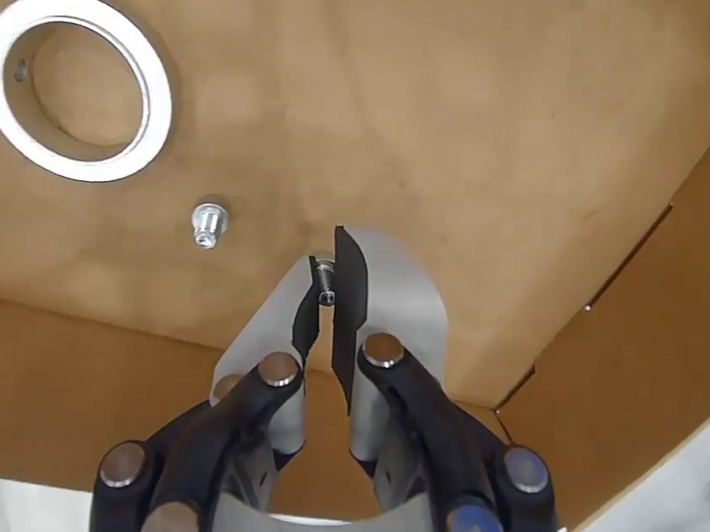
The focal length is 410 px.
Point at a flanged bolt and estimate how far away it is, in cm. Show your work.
Location: (206, 223)
Endpoints: (210, 201), (210, 248)
Apparent size = 248 − 201 = 47 px
Real size ≈ 1.6 cm
Depth = focal length × real size / apparent size = 410 × 1.6 / 47 = 14.0 cm
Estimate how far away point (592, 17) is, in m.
0.130
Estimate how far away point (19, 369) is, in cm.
13.7
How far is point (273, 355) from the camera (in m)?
0.086
